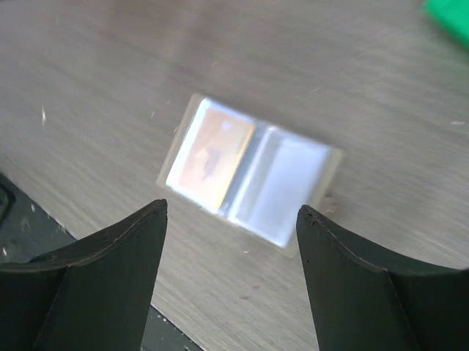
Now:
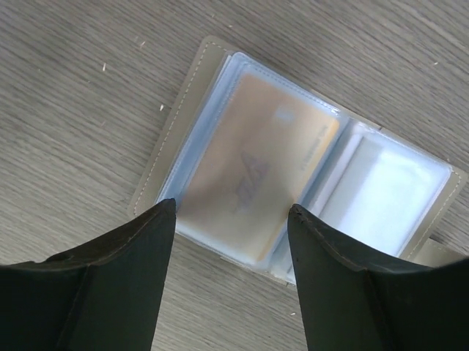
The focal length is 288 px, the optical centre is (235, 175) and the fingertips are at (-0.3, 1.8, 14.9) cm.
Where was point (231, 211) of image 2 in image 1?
[202, 180]
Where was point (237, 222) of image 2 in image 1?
[204, 185]
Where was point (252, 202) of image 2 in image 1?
[212, 174]
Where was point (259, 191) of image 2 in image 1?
[215, 168]
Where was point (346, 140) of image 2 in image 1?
[261, 135]
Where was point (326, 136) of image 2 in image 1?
[249, 134]
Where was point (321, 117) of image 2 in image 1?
[245, 124]
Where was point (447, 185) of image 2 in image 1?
[331, 158]
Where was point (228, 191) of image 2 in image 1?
[200, 169]
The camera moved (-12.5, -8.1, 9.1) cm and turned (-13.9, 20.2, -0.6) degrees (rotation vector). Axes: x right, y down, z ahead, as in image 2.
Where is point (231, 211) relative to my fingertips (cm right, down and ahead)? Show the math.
Same point in image 1: (202, 180)
Lens distortion: small
With the camera's turn undone = (202, 180) rotated by (13.9, -20.2, 0.6) degrees = (87, 104)
Disparity in x = 87 - 231 = -144 px
Pixels from centre = 87 - 235 = -148 px
Depth = (focal length * move right - pixels from centre * move ahead) / disparity = (288 * (-12.5) - (-148) * 9.1) / (-144) = (-3600 - (-1346.8)) / (-144) = -2253.2 / (-144) = 15.6 cm
Right of the camera = (x - centre x) * depth / focal length = (231 - 235) * 15.6 / 288 = -0.2 cm
Down from the camera = (y - centre y) * depth / focal length = (211 - 175) * 15.6 / 288 = 2.0 cm
From the fingertips = (right, down, depth) - fingertips = (-0.2, 2.0, 15.6) - (-0.3, 1.8, 14.9) = (0.1, 0.2, 0.7) cm
Between the fingers? yes
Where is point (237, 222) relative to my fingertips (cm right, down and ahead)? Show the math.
Same point in image 1: (204, 185)
Lens distortion: small
With the camera's turn undone = (204, 185) rotated by (13.9, -20.2, 0.6) degrees = (90, 110)
Disparity in x = 90 - 237 = -147 px
Pixels from centre = 90 - 235 = -145 px
Depth = (focal length * move right - pixels from centre * move ahead) / disparity = (288 * (-12.5) - (-145) * 9.1) / (-147) = (-3600 - (-1319.5)) / (-147) = -2280.5 / (-147) = 15.5 cm
Right of the camera = (x - centre x) * depth / focal length = (237 - 235) * 15.5 / 288 = 0.1 cm
Down from the camera = (y - centre y) * depth / focal length = (222 - 175) * 15.5 / 288 = 2.5 cm
From the fingertips = (right, down, depth) - fingertips = (0.1, 2.5, 15.5) - (-0.3, 1.8, 14.9) = (0.4, 0.7, 0.6) cm
Between the fingers? yes
